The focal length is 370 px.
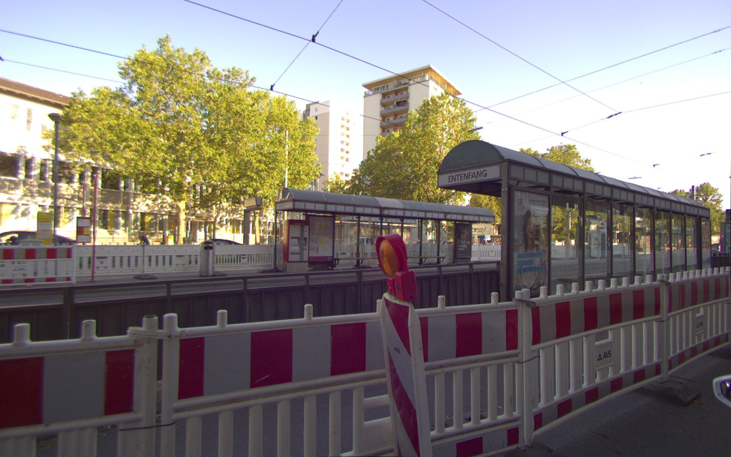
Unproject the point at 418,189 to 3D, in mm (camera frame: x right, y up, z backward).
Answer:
(5895, 4751, -43970)

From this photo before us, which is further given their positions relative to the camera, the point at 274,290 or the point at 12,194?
the point at 12,194

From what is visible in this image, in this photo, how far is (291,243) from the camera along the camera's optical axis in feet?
47.2

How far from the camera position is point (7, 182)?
96.1ft

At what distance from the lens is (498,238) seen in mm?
6394

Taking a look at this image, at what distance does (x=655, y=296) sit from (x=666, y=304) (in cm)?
34

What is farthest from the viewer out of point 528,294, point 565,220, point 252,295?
point 252,295

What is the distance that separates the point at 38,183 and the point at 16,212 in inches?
107

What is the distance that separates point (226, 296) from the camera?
9.10 metres

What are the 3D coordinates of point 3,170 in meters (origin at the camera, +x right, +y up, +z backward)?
(-30.15, 4.82, -30.97)

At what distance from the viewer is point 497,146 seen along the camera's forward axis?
22.2 feet

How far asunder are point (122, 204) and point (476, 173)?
122ft

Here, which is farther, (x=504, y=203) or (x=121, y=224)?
(x=121, y=224)

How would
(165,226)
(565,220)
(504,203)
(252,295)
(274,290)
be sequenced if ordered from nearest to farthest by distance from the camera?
(504,203) < (565,220) < (252,295) < (274,290) < (165,226)

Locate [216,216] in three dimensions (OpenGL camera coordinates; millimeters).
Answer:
(-17130, 1629, -42256)

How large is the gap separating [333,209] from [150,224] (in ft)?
104

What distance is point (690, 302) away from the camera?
4.17 meters

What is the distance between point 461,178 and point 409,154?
125 feet

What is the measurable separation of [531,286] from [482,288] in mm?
1290

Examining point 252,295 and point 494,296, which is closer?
point 494,296

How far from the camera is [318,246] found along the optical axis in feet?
51.4

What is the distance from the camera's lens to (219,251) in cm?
1360

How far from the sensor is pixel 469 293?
5.90 metres
